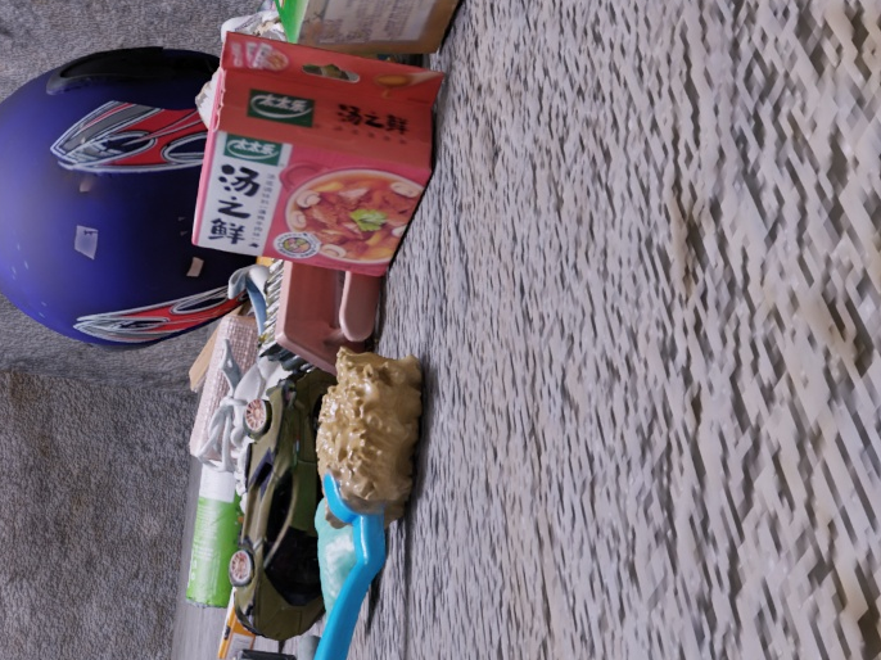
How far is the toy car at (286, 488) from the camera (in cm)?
68.0
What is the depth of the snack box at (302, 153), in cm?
62.2
